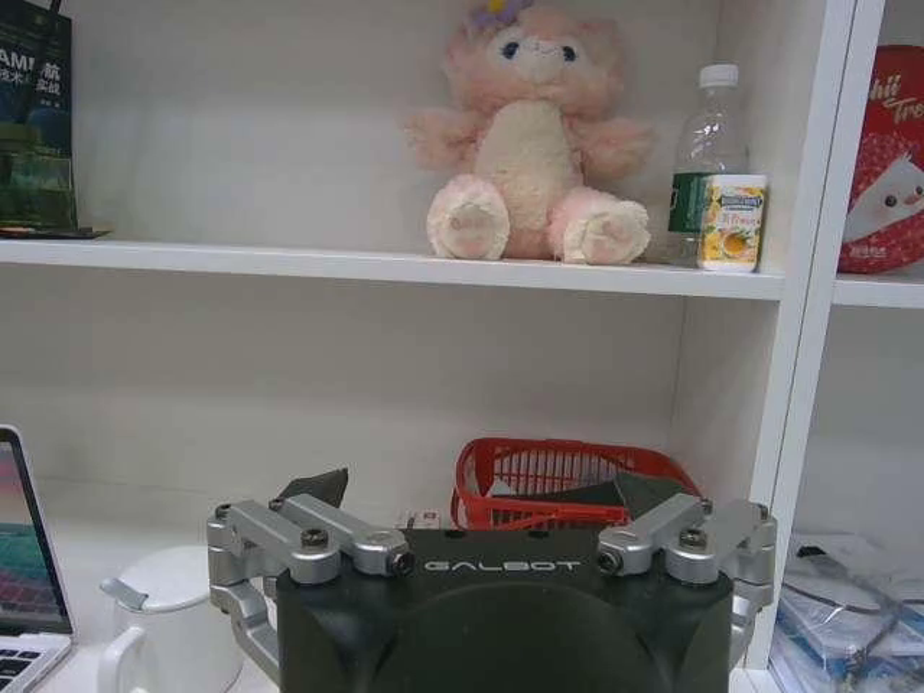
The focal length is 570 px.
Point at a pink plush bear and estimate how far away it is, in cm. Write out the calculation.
Pixel: (537, 80)
Endpoints: (410, 133), (650, 136)
Apparent size = √((650 - 410)² + (136 - 133)²) = 240 px
Physical size ≈ 23.4 cm
Depth = focal length × physical size / apparent size = 570 × 23.4 / 240 = 55.6 cm
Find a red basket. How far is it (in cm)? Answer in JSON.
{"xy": [530, 468], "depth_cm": 71.7}
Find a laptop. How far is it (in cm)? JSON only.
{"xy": [36, 631], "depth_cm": 48.4}
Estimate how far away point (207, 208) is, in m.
0.704
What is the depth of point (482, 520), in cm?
55.8
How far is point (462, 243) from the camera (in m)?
0.476
